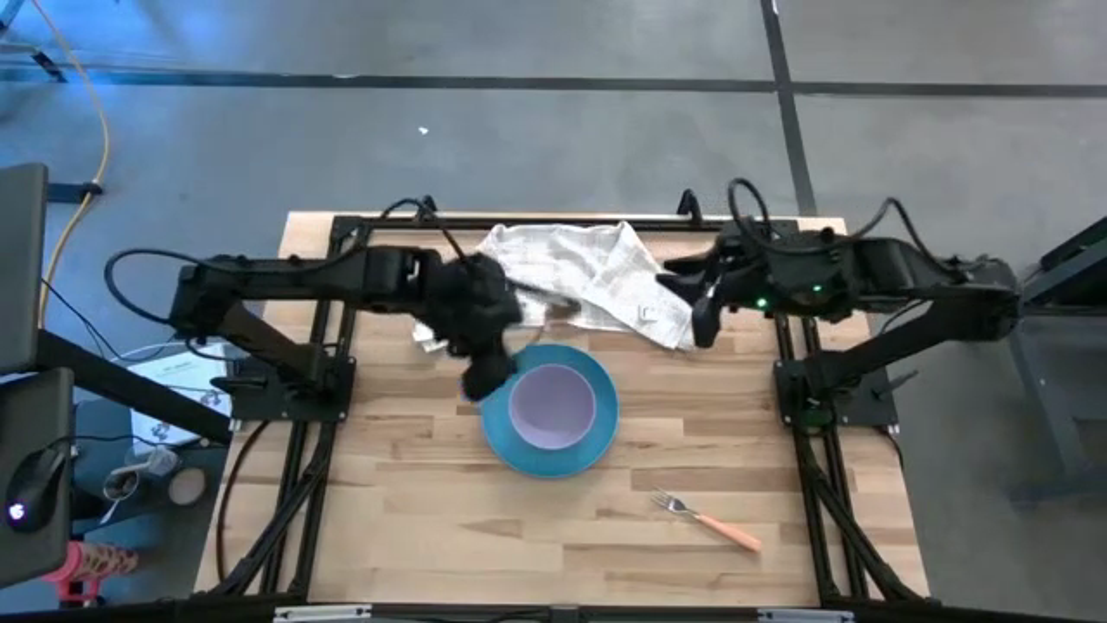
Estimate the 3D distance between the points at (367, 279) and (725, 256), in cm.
39.5
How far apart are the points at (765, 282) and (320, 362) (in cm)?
70.7
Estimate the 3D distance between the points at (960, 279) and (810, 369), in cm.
34.5
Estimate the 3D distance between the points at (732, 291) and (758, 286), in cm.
2.9
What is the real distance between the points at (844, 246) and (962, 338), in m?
0.34
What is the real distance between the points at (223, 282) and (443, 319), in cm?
25.1
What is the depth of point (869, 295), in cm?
54.7
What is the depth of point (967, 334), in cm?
70.7
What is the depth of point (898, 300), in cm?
55.5
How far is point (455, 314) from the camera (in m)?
0.70
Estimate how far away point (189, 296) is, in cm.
67.4
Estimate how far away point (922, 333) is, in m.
0.77
